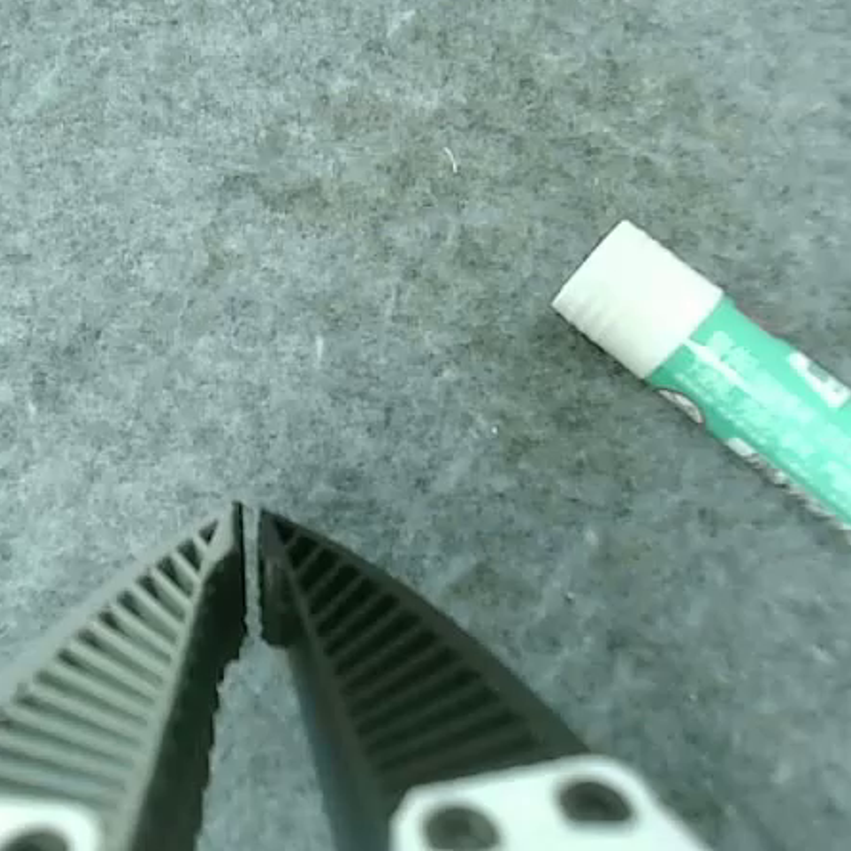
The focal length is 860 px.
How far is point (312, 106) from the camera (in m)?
0.175
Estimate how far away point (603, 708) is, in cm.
14.5
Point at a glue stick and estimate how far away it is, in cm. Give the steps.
Position in the image: (777, 410)
Edges: (736, 454), (811, 360)
Span in the image = √((811 − 736)² + (454 − 360)²) = 120 px
Real span ≈ 1.9 cm
Depth = focal length × real span ÷ span in the image = 860 × 1.9 ÷ 120 = 13.6 cm
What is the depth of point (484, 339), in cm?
16.2
